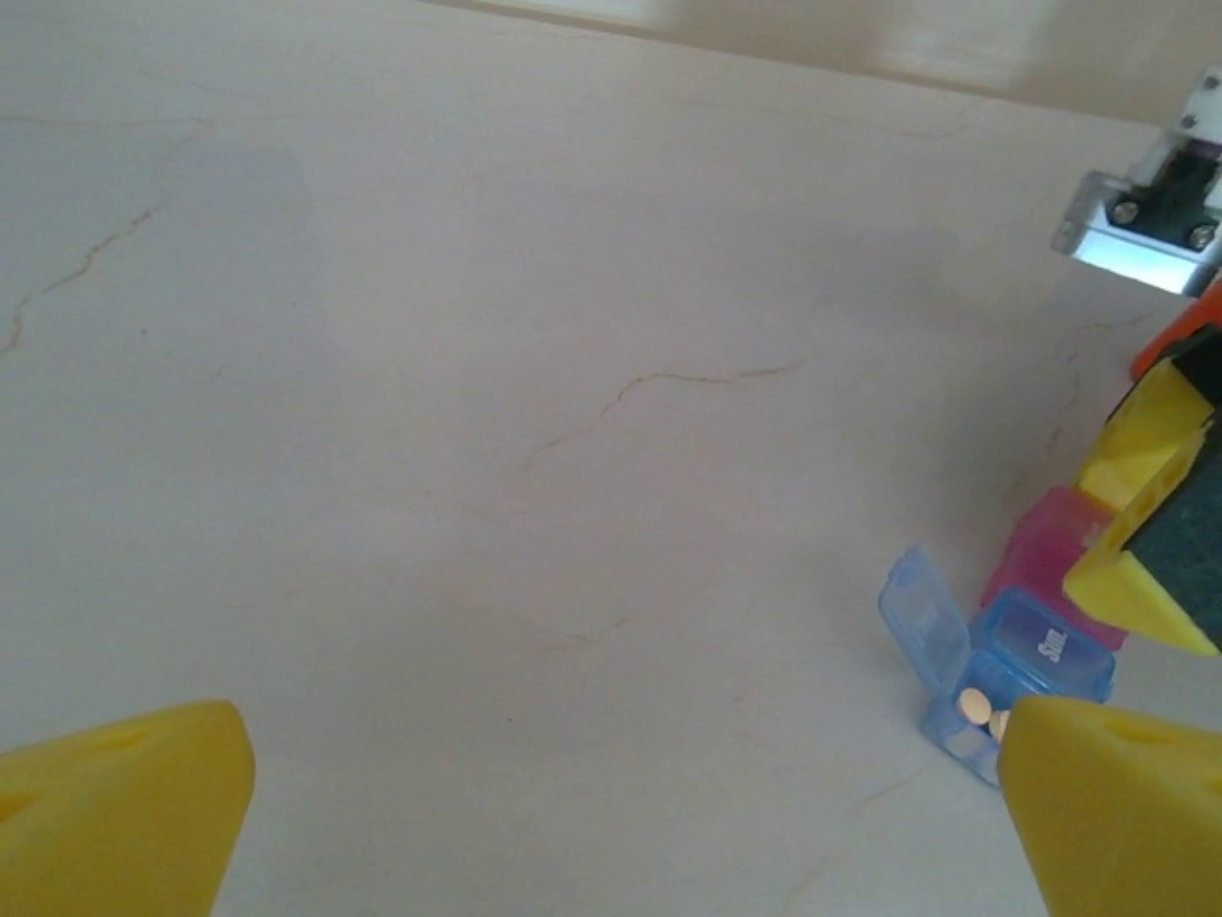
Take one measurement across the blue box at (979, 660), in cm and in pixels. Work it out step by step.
Physical size ≈ 5.7 cm
Endpoints: (926, 736), (1027, 594)
Size in pixels = sqrt((1027 - 926)^2 + (736 - 594)^2) = 174 px
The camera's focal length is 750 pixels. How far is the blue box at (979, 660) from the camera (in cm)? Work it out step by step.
Depth = focal length * physical size / size in pixels = 750 * 5.7 / 174 = 24.6 cm
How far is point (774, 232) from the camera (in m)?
0.376
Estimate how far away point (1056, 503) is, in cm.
27.1
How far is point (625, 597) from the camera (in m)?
0.242
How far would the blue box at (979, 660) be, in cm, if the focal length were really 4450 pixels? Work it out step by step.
Depth = focal length * physical size / size in pixels = 4450 * 5.7 / 174 = 145.8 cm
